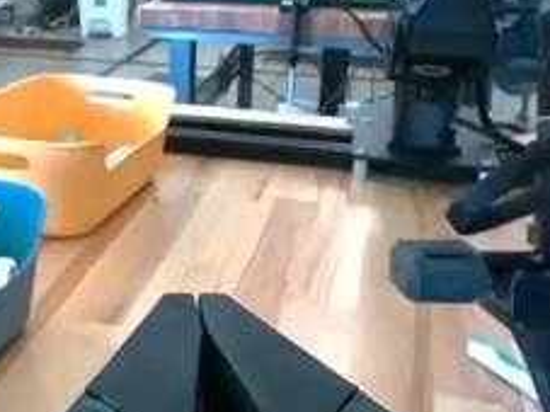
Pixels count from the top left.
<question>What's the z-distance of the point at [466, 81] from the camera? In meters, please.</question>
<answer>~0.730 m</answer>
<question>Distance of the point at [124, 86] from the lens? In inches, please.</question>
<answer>~28.6 in</answer>
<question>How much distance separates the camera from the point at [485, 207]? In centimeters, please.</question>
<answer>~38.2 cm</answer>
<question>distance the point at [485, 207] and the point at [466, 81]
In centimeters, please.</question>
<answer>~37.1 cm</answer>
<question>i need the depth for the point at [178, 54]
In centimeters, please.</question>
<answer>~182.9 cm</answer>
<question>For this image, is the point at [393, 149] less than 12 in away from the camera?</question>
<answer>no</answer>
